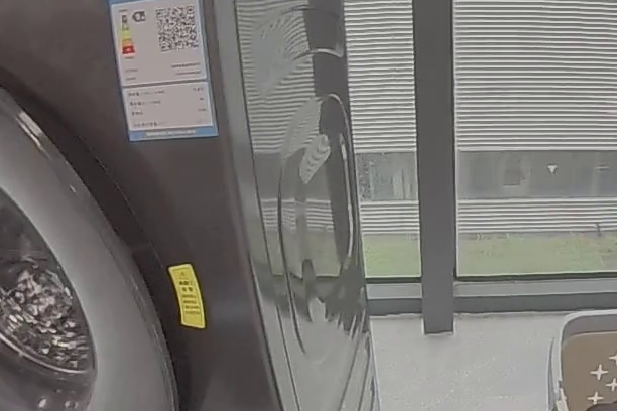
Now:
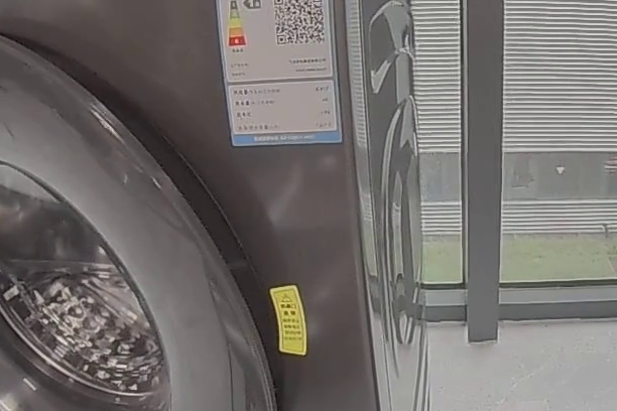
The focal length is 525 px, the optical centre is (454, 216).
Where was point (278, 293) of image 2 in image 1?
[177, 272]
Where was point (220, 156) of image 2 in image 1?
[123, 152]
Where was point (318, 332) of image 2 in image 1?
[215, 309]
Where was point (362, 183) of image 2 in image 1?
[242, 176]
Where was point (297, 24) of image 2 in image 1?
[176, 34]
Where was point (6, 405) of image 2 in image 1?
out of view
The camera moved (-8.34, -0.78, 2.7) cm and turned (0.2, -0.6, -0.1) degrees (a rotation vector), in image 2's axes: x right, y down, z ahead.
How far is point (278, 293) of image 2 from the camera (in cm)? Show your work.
Same point in image 1: (177, 272)
Lens distortion: too large to triangulate
Estimated depth ≈ 33.0 cm
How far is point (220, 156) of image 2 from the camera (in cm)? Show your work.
Same point in image 1: (123, 152)
Lens distortion: too large to triangulate
Estimated depth ≈ 29.6 cm
